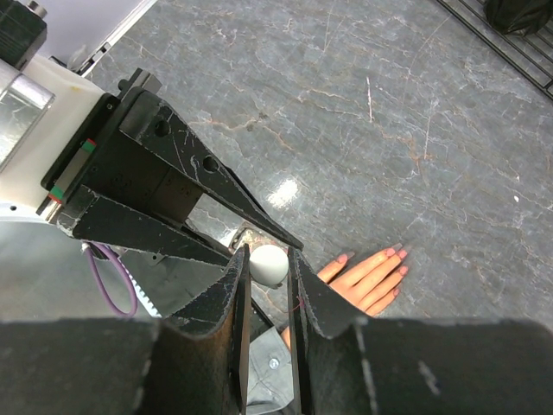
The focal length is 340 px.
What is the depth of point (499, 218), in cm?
43.1
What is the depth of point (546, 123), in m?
0.433
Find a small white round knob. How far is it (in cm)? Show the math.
Pixel: (268, 259)
Edges: (269, 245), (269, 286)
Size in pixels = 286 - 245 = 41 px
Real size ≈ 1.6 cm
Distance from the camera = focal length × real size / size in pixels = 340 × 1.6 / 41 = 13.3 cm
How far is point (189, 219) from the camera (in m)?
0.508
